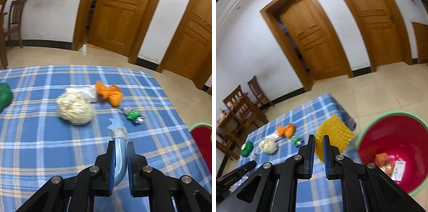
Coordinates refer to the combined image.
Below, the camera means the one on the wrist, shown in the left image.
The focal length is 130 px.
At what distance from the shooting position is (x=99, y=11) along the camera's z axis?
159.2 centimetres

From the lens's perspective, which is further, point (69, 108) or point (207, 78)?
point (207, 78)

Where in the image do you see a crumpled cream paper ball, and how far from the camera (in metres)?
[74, 107], 0.208 metres

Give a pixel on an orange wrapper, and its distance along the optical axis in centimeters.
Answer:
(110, 94), 27.6 centimeters

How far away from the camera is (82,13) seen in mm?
1351

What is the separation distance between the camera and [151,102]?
1.039 ft

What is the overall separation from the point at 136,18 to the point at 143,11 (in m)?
0.15

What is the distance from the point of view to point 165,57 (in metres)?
1.61

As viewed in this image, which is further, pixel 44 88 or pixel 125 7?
pixel 125 7

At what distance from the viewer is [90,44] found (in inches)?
79.41

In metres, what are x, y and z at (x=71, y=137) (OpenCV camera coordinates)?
(-0.062, 0.053, 0.210)

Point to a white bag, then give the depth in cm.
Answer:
(88, 92), 25.9 cm

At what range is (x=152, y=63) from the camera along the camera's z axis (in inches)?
67.30

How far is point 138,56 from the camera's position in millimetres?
1680

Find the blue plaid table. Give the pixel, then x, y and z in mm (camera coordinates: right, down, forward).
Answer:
(22, 140), at (-153, 58, 182)

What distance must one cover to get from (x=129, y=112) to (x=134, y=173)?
0.19 metres

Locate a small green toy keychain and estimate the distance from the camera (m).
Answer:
(133,115), 0.252 m

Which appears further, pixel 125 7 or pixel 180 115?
pixel 125 7

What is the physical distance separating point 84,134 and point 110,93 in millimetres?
109

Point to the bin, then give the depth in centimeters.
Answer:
(209,161), 33.1 centimeters

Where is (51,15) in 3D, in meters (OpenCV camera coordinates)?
(-0.849, -1.320, 1.360)

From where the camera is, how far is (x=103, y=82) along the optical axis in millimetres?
339

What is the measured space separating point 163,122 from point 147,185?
0.785ft
